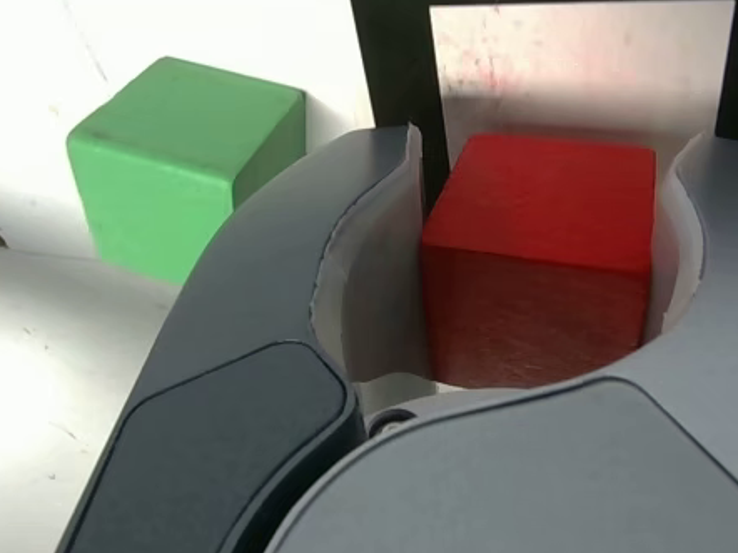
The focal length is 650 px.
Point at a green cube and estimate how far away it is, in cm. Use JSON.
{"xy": [186, 164], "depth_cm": 13.8}
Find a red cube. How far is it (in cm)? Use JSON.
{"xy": [541, 256], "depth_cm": 10.9}
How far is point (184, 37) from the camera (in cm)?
16.5
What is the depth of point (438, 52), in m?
0.149
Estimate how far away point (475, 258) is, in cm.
11.3
